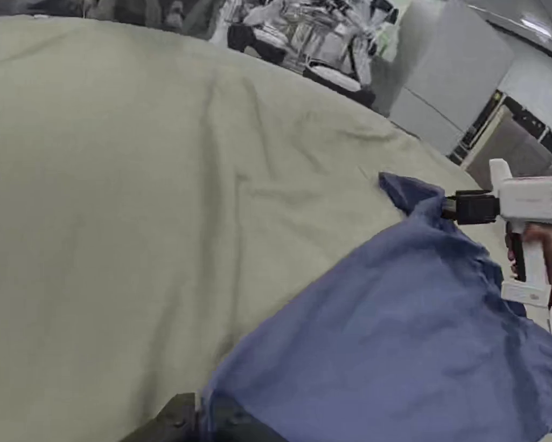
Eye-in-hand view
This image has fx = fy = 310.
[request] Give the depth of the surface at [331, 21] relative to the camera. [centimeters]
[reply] Close to 308.7 centimeters.
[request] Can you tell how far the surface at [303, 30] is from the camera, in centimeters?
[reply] It's 321.9 centimeters away.
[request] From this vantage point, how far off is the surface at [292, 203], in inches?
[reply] The surface at [292, 203] sits about 12.4 inches away.
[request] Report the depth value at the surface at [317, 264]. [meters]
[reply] I'd say 0.261 meters.
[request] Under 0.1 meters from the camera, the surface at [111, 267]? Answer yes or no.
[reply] No
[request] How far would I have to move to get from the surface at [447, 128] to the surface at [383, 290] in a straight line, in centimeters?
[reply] My estimate is 359.6 centimeters.
